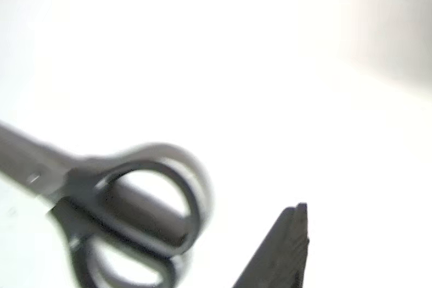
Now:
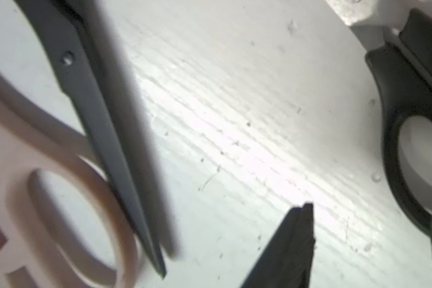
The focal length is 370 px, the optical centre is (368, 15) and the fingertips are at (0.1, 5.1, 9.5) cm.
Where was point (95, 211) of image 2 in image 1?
out of view
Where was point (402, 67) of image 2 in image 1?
[71, 210]
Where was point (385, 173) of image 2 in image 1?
out of view
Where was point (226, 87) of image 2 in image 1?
out of view
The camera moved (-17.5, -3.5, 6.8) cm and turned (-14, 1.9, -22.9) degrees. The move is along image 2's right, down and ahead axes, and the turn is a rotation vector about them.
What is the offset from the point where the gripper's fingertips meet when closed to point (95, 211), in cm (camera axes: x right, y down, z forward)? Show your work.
Same point in image 1: out of view, so can't triangulate
Depth by eye ≈ 11.9 cm
Right of the camera ≈ -8.8 cm
Down from the camera ≈ 5.9 cm
Offset = (right, down, depth) − fingertips = (-8.8, 5.9, 11.9) − (0.1, 5.1, 9.5) = (-8.9, 0.8, 2.4) cm
If I closed now, would that point be between the fingertips? no
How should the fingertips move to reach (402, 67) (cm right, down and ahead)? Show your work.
Same point in image 1: (71, 210)
Lens distortion: small
Corrected for the turn = (71, 210) rotated by (14, -1.9, 22.9) degrees = (33, -13)
Disparity in x = 33 − 402 = -369 px
Pixels from centre = 33 − 368 = -335 px
Depth = (focal length × move right − pixels from centre × move ahead) ÷ disparity = (370 × (-17.5) − (-335) × 6.8) ÷ (-369) = (-6475 − (-2278)) ÷ (-369) = -4197 ÷ (-369) = 11.4 cm
Right of the camera = (x − centre x) × depth ÷ focal length = (402 − 368) × 11.4 ÷ 370 = 1.0 cm
Down from the camera = (y − centre y) × depth ÷ focal length = (67 − 15) × 11.4 ÷ 370 = 1.6 cm
Offset = (right, down, depth) − fingertips = (1.0, 1.6, 11.4) − (0.1, 5.1, 9.5) = (0.9, -3.5, 1.9) cm
If I closed now, would that point be between the fingertips? no
